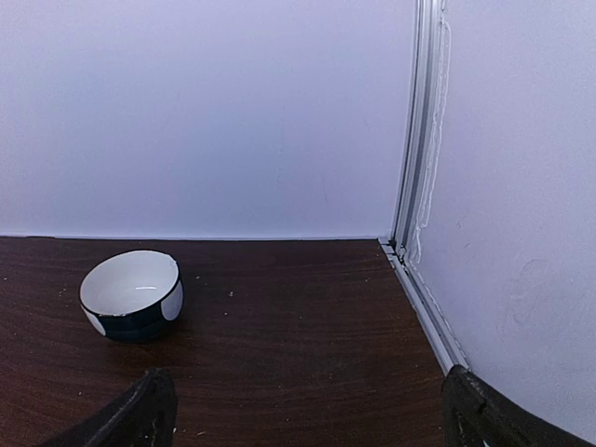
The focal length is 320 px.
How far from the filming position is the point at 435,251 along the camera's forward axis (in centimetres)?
44.3

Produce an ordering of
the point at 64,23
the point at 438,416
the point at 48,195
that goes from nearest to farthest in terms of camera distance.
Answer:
the point at 438,416 → the point at 64,23 → the point at 48,195

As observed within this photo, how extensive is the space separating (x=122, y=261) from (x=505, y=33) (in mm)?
484

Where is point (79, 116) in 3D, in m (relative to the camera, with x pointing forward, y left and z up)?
(0.405, 0.361, 0.170)

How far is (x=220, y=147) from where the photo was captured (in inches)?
17.76

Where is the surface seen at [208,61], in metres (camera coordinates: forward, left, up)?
(0.395, 0.134, 0.226)

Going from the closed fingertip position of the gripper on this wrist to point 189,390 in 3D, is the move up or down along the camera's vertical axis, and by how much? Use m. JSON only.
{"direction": "down", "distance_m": 0.099}

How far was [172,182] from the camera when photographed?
1.534ft

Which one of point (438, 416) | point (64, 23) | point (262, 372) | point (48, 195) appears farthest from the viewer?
point (48, 195)

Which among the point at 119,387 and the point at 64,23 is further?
the point at 64,23

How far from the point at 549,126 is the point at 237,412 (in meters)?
0.360

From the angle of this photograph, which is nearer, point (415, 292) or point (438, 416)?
point (438, 416)

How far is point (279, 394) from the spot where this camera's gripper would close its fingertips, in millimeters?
189

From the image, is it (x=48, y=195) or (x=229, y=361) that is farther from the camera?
(x=48, y=195)

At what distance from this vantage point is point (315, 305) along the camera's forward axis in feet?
1.191

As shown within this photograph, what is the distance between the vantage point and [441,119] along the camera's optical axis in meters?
0.404

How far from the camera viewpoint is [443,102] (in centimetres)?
39.3

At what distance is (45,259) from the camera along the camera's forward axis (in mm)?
402

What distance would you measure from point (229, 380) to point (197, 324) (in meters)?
0.085

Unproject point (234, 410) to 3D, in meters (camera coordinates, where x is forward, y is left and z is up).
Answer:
(0.233, 0.059, -0.162)

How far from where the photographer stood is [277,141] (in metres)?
0.454

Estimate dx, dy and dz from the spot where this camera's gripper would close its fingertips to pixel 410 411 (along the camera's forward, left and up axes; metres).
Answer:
(0.141, -0.093, -0.113)

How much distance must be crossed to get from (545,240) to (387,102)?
1.006 feet

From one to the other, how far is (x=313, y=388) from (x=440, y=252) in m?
0.276

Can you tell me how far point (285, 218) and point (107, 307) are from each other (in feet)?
0.994

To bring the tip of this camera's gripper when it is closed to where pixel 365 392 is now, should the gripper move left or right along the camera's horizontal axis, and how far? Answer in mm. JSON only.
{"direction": "right", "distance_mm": 55}

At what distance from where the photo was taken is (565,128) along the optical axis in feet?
0.601
